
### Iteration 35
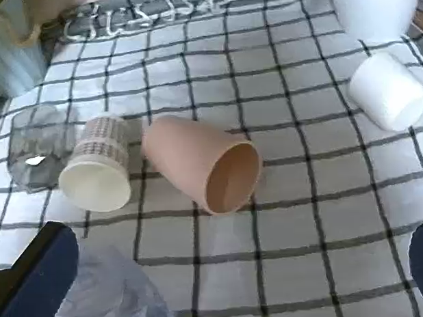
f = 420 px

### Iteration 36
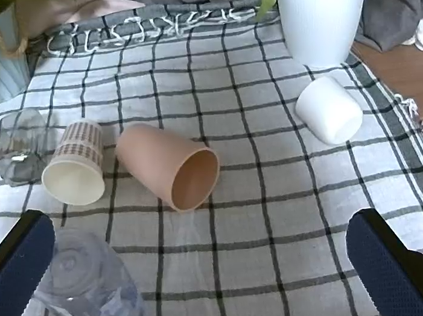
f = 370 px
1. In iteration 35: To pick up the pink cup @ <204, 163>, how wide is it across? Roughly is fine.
7 cm
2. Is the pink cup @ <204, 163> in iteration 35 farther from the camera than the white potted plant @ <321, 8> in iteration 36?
No
